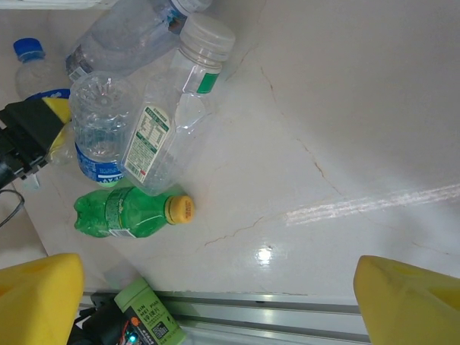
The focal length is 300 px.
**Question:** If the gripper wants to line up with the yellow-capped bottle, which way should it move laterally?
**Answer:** Left

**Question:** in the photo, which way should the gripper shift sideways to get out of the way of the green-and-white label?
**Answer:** Right

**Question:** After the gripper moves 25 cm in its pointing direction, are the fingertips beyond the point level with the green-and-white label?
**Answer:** Yes

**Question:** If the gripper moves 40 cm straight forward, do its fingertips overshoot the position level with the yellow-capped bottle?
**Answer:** Yes

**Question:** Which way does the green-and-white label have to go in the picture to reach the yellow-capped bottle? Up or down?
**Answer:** Down

